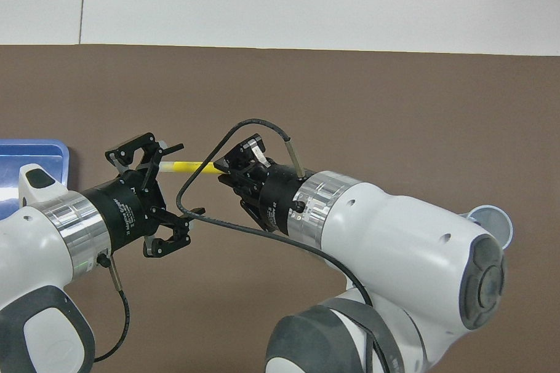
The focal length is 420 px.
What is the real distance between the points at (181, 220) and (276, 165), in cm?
16.7
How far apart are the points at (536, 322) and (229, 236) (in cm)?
64.8
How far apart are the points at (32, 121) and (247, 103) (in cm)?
45.9
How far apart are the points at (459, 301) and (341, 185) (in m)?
0.14
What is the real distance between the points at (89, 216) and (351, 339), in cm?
28.0
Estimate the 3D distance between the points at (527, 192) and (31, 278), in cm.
93.6
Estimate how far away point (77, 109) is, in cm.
89.9
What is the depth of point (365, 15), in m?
0.95
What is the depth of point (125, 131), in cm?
90.1
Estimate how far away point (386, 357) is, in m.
0.33
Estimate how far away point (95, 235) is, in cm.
43.0
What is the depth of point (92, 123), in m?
0.90
